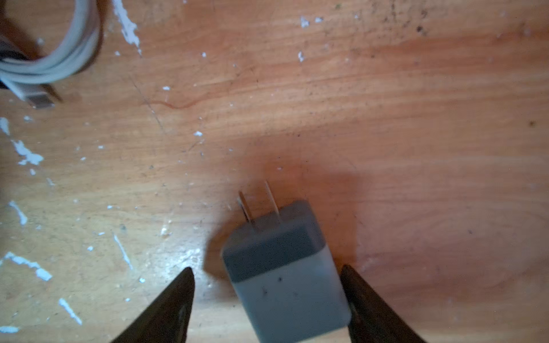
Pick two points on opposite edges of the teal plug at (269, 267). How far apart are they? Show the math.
Physical size ≈ 4.0 cm
Opposite edges: (230, 281), (328, 247)
Size in the image = sqrt((328 - 230)^2 + (281 - 247)^2) = 104 px
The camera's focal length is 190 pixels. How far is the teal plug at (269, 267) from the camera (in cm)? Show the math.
Depth = focal length * physical size / size in the image = 190 * 4.0 / 104 = 7.3 cm
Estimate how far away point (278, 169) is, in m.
0.098
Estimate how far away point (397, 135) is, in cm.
9.3
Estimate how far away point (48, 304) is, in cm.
11.6
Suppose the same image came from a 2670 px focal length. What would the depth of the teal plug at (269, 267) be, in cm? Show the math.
Depth = focal length * physical size / size in the image = 2670 * 4.0 / 104 = 102.7 cm
